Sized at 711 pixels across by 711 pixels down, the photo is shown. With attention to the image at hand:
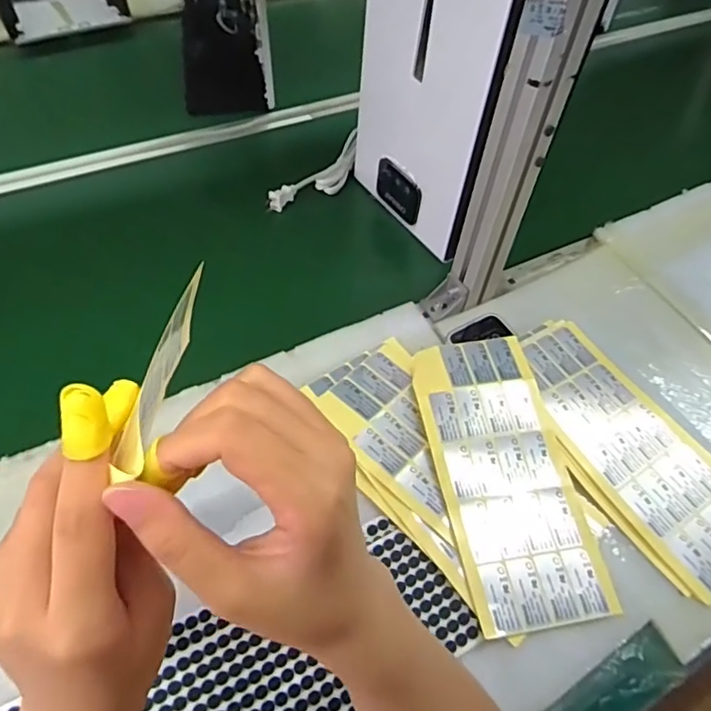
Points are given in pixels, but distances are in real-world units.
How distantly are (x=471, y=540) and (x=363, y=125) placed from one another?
528 millimetres

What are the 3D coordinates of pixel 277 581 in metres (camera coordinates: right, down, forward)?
(-0.028, 0.082, 0.203)

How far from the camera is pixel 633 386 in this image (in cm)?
60.6

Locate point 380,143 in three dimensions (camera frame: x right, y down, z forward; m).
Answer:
(0.032, -0.270, 0.715)

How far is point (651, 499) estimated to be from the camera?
53.1 centimetres

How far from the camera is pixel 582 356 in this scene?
2.030 ft

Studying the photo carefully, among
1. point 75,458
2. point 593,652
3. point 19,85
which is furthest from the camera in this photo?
point 19,85

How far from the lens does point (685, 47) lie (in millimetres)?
1073

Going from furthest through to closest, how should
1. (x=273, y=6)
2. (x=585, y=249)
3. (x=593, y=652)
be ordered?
1. (x=273, y=6)
2. (x=585, y=249)
3. (x=593, y=652)

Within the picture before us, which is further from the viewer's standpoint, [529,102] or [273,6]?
[273,6]

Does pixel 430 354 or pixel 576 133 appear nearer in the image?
pixel 430 354

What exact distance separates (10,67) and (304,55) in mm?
523

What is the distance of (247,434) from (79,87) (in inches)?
42.08

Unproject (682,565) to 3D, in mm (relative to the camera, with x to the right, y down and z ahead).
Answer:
(286, 184, 492)

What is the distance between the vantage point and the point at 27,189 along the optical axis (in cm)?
75.7

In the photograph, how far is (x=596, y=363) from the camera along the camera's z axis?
2.028ft

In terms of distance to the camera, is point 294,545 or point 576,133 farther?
point 576,133

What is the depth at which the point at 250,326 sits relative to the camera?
960 mm

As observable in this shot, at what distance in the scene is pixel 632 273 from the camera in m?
0.691

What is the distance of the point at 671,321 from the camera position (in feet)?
2.142

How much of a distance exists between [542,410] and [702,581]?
19.5cm

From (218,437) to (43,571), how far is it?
7.5 centimetres

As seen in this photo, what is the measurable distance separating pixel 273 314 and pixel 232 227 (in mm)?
158
